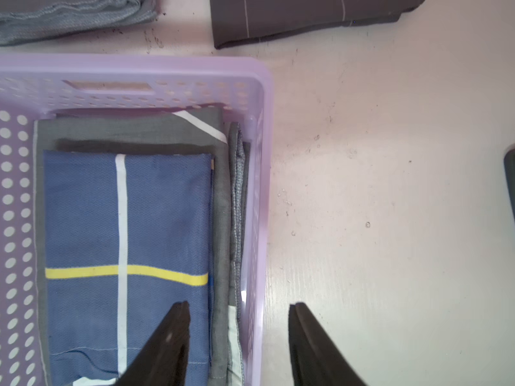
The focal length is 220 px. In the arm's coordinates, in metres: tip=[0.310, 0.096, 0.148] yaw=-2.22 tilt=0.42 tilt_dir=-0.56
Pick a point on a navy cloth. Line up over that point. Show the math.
Navy cloth: pixel (169, 181)
Spot straight below the gripper: (253, 236)
Offset right in the picture ≈ -0.068 m
Offset up in the picture ≈ 0.055 m
Picture right, in the arm's axes = (cos(yaw), sin(yaw)) = (cos(-2.22), sin(-2.22)) = (-0.605, -0.797)
Picture up, in the arm's axes = (-sin(yaw), cos(yaw)) = (0.797, -0.605)
Move = offset right × picture right + offset up × picture up = -0.068 × (-0.605, -0.797) + 0.055 × (0.797, -0.605) = (0.085, 0.021) m
Target = tip + move = (0.310, 0.096) + (0.085, 0.021) = (0.395, 0.117) m
Length of the move = √(0.085² + 0.021²) = 0.088 m
Lined up already (within 0.02 m)? 0.088 ≥ 0.02, so no
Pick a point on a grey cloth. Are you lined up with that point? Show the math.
Grey cloth: pixel (38, 26)
Spot straight below the gripper: (253, 236)
Offset right in the picture ≈ -0.215 m
Offset up in the picture ≈ 0.200 m
Picture right, in the arm's axes = (cos(yaw), sin(yaw)) = (cos(-2.22), sin(-2.22)) = (-0.605, -0.797)
Picture up, in the arm's axes = (-sin(yaw), cos(yaw)) = (0.797, -0.605)
Move = offset right × picture right + offset up × picture up = -0.215 × (-0.605, -0.797) + 0.200 × (0.797, -0.605) = (0.289, 0.050) m
Target = tip + move = (0.310, 0.096) + (0.289, 0.050) = (0.599, 0.146) m
Length of the move = √(0.289² + 0.050²) = 0.293 m
Lined up (within 0.02 m)? 0.293 ≥ 0.02, so no
